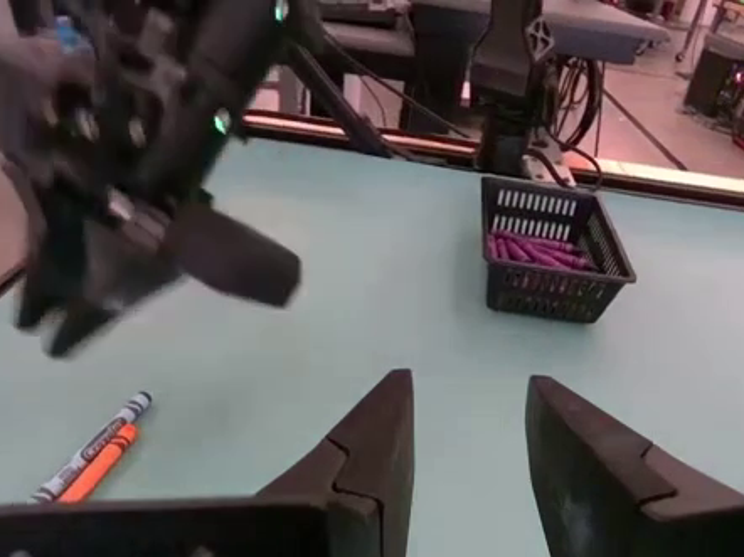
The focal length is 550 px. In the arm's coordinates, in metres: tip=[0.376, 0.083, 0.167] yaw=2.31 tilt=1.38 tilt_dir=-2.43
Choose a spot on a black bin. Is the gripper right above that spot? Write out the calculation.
Black bin: at (556, 251)
Where the gripper would land: below the picture
Error right in the picture: about 0.123 m
Error up in the picture: about 0.363 m
Picture right, in the arm's axes = (cos(yaw), sin(yaw)) = (cos(2.31), sin(2.31)) = (-0.674, 0.739)
Picture up, in the arm's axes = (-sin(yaw), cos(yaw)) = (-0.739, -0.674)
Move = error right * picture right + error up * picture up = 0.123 * (-0.674, 0.739) + 0.363 * (-0.739, -0.674) = (-0.351, -0.154) m
New position = tip + move = (0.376, 0.083) + (-0.351, -0.154) = (0.025, -0.071) m
Length of the move = sqrt((-0.351)^2 + (-0.154)^2) = 0.383 m
Lined up (within 0.02 m)? 0.383 >= 0.02, so no
